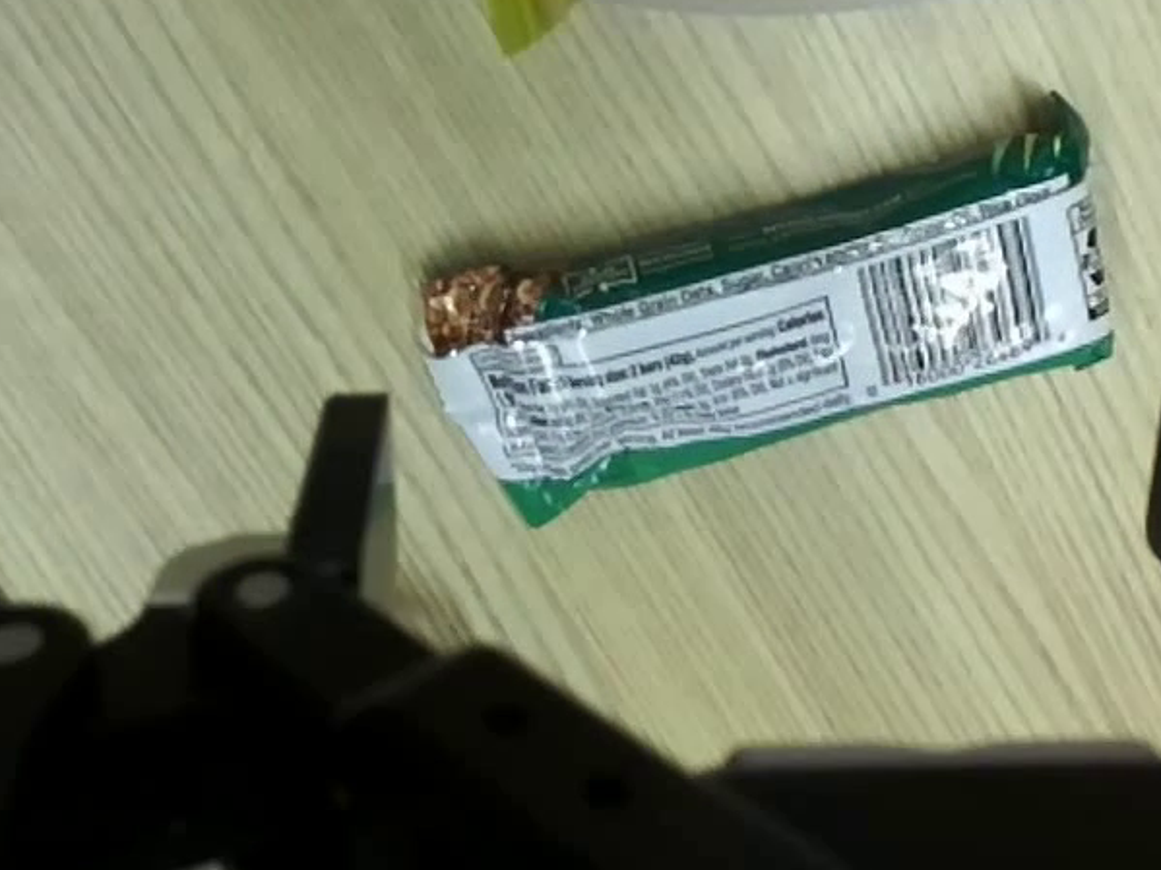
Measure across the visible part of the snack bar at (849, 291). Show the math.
Physical span: about 12.8 cm
Edge pixels: (445, 409), (1098, 219)
Apparent span = sqrt((1098 - 445)^2 + (409 - 219)^2) = 680 px
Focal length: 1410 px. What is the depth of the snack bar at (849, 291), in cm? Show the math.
Distance = focal length * physical span / apparent span = 1410 * 12.8 / 680 = 26.5 cm
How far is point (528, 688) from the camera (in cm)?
9.2
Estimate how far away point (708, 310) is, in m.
0.258
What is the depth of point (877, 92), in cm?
27.1
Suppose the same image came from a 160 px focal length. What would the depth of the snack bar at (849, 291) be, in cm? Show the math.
Distance = focal length * physical span / apparent span = 160 * 12.8 / 680 = 3.0 cm
